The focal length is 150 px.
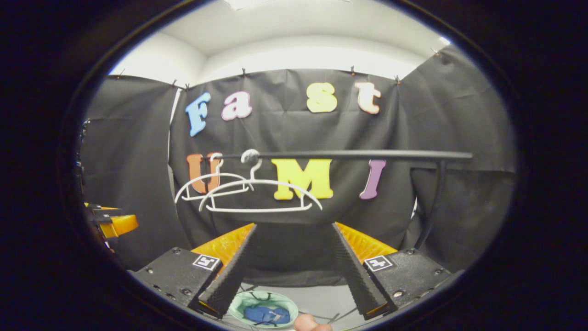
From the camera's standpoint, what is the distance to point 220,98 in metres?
0.788

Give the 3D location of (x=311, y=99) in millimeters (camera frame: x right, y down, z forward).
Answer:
(101, -477, 805)

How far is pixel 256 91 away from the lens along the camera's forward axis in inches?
31.89

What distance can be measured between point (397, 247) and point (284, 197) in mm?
1008

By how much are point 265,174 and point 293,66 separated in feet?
2.892

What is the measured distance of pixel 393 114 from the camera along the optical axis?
79.5 centimetres

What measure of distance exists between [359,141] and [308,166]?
35.5 cm

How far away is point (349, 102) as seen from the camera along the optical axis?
80.9 cm

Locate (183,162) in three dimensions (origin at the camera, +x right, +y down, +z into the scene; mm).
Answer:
(-733, -54, 780)

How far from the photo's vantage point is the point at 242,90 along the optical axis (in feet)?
2.591

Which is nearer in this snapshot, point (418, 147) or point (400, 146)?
point (418, 147)

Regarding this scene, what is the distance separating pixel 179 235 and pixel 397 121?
1.714 meters

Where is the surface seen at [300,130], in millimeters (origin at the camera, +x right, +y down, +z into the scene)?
(32, -247, 809)

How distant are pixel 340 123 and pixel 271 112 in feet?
1.366

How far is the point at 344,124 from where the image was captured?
2.650ft

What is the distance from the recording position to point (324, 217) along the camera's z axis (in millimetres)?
831

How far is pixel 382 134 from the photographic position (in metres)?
0.800

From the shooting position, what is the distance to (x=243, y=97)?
2.618ft

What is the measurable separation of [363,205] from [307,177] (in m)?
0.410

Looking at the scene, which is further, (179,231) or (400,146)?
(400,146)
